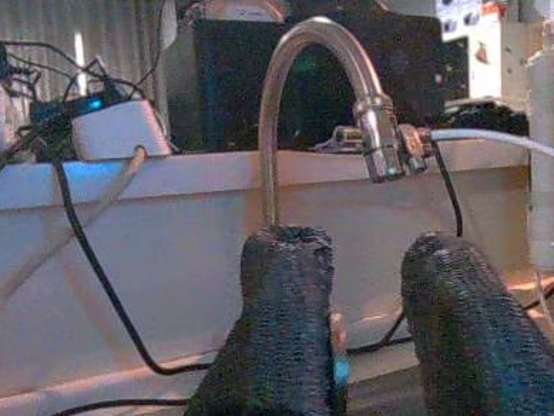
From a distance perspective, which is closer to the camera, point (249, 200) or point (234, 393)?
point (234, 393)

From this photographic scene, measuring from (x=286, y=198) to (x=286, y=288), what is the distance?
515 mm

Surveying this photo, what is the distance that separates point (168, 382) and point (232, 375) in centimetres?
50.5

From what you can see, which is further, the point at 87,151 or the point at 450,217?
the point at 450,217

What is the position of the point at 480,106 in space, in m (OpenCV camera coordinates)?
(0.285, -0.142, 0.785)

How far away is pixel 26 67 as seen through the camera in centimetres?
55.4

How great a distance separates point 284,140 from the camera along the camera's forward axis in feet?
2.099

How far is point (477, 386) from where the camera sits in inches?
2.48

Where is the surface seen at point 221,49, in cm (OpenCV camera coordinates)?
(-6.0, -17.5, 64.4)

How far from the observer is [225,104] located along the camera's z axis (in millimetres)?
648

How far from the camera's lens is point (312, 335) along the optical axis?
2.72 inches

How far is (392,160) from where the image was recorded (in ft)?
1.227

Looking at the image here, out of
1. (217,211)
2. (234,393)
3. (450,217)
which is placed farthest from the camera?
(450,217)

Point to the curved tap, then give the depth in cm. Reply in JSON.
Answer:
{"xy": [318, 32], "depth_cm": 42.1}

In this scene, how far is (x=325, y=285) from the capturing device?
0.282 feet

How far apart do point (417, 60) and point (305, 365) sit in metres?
0.669

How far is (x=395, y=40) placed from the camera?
0.671m

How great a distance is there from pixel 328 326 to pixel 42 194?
455mm
